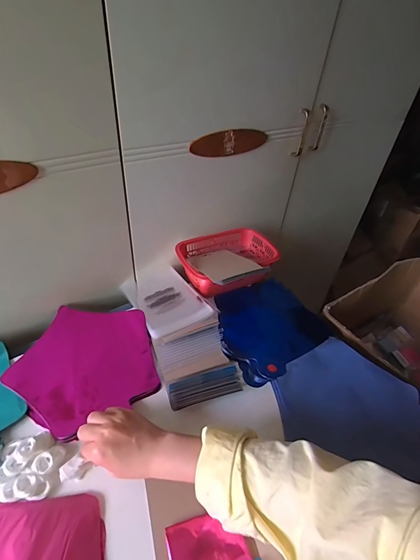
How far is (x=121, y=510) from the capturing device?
0.38 m

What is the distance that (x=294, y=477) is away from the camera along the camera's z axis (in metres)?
0.30

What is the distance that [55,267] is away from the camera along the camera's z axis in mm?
651

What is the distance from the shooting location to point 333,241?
1.36 metres

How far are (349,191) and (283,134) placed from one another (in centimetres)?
50.2

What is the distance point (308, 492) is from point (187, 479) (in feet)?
0.43

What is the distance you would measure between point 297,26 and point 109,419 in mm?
819

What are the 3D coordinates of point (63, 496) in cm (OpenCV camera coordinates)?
(-18.2, 26.8, 37.7)

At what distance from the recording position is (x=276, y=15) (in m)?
0.66

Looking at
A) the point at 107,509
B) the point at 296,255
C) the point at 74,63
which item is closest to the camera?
the point at 107,509

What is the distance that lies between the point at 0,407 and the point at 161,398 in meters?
0.23

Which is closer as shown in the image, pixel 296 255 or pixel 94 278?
pixel 94 278

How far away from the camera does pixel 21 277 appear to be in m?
0.62

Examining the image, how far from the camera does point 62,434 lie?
430 mm

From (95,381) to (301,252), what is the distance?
3.830 feet

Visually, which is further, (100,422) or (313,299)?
(313,299)

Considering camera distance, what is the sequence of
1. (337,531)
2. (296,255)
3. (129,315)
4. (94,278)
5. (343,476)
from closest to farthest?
(337,531) < (343,476) < (129,315) < (94,278) < (296,255)

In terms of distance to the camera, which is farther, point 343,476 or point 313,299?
point 313,299

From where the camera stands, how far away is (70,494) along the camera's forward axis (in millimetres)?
379

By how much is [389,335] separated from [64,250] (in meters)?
1.08

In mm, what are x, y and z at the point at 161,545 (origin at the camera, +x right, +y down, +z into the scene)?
(-56, 307, 352)

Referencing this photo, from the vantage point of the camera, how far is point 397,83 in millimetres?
796

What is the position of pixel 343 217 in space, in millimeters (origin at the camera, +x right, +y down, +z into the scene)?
(546, -254, 1245)
